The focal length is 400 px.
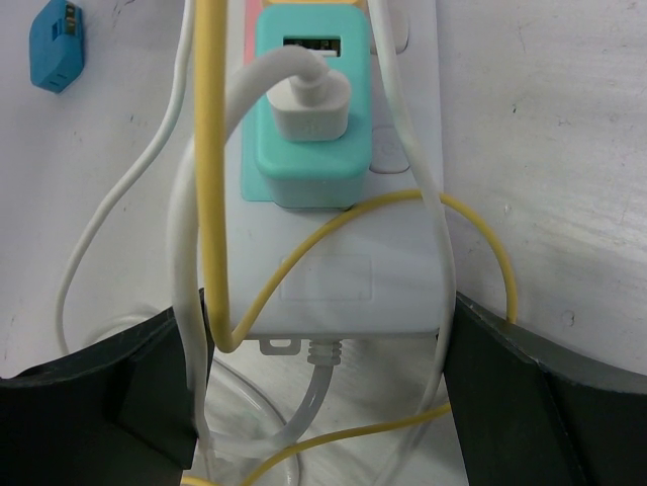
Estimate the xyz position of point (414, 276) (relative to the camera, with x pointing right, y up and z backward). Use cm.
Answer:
(2.5, -0.8, -11.9)

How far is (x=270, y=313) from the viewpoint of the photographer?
11.9cm

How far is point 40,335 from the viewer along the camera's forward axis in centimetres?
31.6

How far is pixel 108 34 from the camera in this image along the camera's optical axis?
294 mm

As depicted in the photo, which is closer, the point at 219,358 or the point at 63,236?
the point at 219,358

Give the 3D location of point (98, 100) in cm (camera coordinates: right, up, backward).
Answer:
(-17.4, 11.1, -29.4)

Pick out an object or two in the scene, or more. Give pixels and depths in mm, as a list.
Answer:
- teal plug (306,152): 88 mm

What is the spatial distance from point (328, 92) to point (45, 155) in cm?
35.7

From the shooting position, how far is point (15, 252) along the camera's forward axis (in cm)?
35.3

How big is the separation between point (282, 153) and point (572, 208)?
98 millimetres

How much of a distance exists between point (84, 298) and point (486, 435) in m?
0.29

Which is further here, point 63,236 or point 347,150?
point 63,236

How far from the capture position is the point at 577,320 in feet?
0.41

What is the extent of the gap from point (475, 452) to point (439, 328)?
35mm

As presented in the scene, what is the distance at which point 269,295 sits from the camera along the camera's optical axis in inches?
4.56

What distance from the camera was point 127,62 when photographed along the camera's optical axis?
27.7 centimetres

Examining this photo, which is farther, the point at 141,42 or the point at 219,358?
the point at 141,42

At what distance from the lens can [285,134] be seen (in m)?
0.09
